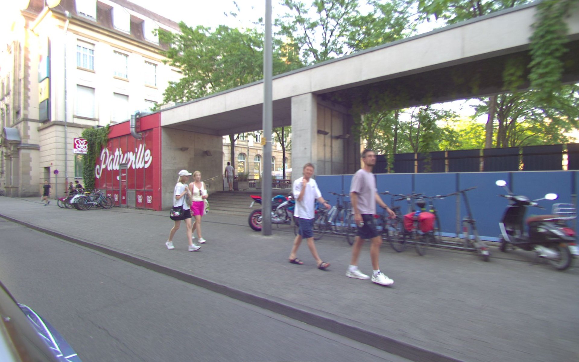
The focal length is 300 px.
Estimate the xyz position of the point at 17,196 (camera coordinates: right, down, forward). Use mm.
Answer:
(-27852, 1718, 31381)

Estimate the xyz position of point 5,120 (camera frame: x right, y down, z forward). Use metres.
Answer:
(-37.18, -7.63, 40.00)

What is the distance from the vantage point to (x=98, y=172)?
2045 centimetres

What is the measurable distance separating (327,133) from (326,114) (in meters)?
1.11

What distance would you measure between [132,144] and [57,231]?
852cm

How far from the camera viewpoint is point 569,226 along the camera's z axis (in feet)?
15.2

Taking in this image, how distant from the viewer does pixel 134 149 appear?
1706cm

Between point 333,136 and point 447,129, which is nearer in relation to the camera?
point 333,136

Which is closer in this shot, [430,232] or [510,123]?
[430,232]

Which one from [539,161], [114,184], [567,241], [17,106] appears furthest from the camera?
[17,106]

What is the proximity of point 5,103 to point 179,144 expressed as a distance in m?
40.4

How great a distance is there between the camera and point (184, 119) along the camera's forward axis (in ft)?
45.6

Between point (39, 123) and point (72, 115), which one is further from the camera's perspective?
point (39, 123)

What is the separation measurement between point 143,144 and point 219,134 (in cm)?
417

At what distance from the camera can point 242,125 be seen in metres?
16.3

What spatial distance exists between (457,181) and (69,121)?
112 ft

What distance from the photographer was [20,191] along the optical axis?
30805 millimetres

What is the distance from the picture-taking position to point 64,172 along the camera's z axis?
29129mm

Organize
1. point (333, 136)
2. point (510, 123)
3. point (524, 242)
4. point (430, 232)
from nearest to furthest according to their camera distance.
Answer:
point (524, 242), point (430, 232), point (333, 136), point (510, 123)

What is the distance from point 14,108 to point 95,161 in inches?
922

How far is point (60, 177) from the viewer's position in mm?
28883

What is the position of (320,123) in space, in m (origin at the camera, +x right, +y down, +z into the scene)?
(1.27, -1.96, 10.83)

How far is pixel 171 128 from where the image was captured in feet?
51.4
